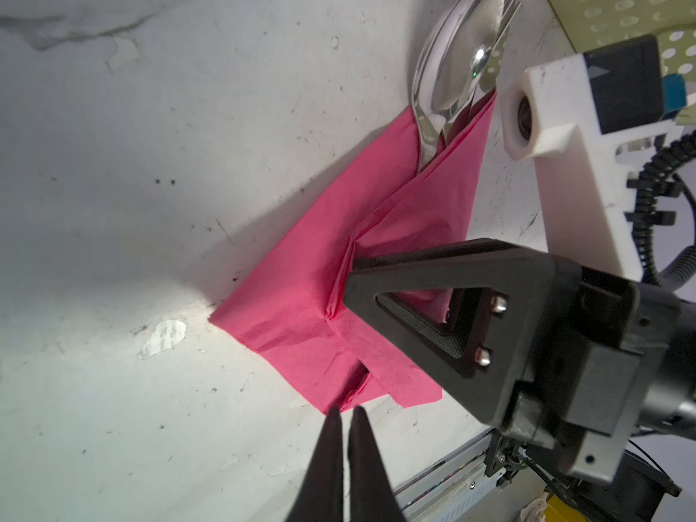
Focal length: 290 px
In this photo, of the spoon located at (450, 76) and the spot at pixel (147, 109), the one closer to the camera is the spot at pixel (147, 109).
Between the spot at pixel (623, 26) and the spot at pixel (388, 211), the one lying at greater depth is the spot at pixel (623, 26).
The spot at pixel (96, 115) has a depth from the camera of 90 millimeters.
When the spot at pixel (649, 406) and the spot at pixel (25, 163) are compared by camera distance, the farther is the spot at pixel (649, 406).
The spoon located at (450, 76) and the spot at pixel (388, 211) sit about 69 millimeters from each other.
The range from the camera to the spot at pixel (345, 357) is 175 millimeters.
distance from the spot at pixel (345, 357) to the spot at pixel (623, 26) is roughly 258 millimeters
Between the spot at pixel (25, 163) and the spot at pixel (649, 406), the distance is 225 millimeters.
